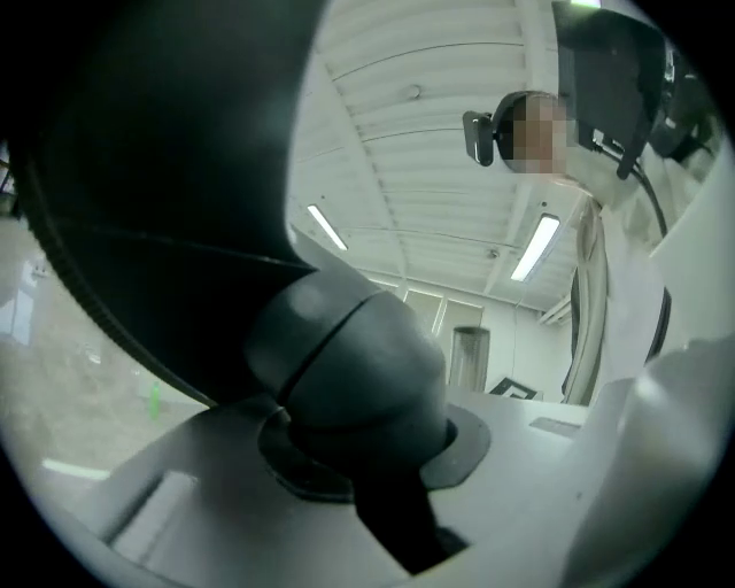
Is point (464, 163) less than 70 cm away from where the picture was taken? (Y/N)
N
I'm trying to tell which is farther from the camera, point (503, 198) or point (300, 179).
Point (300, 179) is the farther one.
Give me the range from the camera to point (399, 198).
Estimated at 209 cm.
Depth estimate for point (309, 179), please.
Maybe 237 cm.
Compare the depth of point (341, 204) and point (410, 217); which is closer to the camera?
Point (410, 217) is the nearer one.
